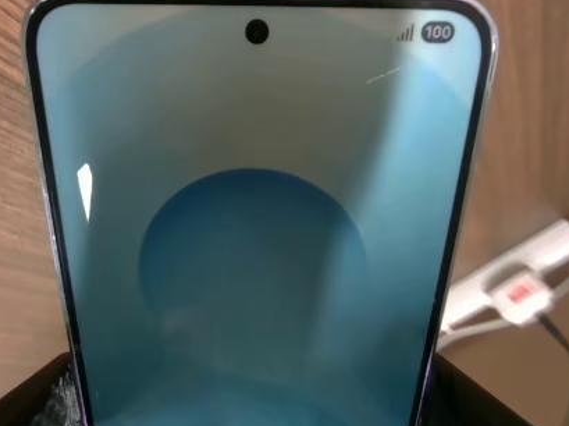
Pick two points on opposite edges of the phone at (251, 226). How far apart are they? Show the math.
True size ≈ 7.0 cm
Endpoints: (50, 226), (458, 226)
Apparent size = 458 − 50 = 408 px
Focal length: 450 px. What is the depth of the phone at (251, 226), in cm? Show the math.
Depth = focal length × true size ÷ apparent size = 450 × 7.0 ÷ 408 = 7.7 cm
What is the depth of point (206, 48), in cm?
6.7
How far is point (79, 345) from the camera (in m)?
0.086
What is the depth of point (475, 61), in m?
0.067
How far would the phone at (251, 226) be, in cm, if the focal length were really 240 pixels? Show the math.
Depth = focal length × true size ÷ apparent size = 240 × 7.0 ÷ 408 = 4.1 cm
